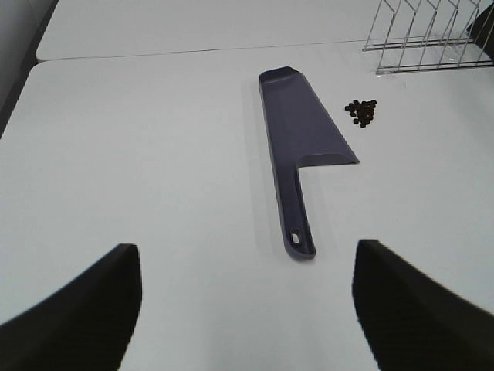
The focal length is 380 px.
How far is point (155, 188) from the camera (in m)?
0.471
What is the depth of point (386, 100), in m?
0.588
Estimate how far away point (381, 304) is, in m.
0.101
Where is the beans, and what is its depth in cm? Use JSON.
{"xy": [361, 111], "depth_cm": 56.8}
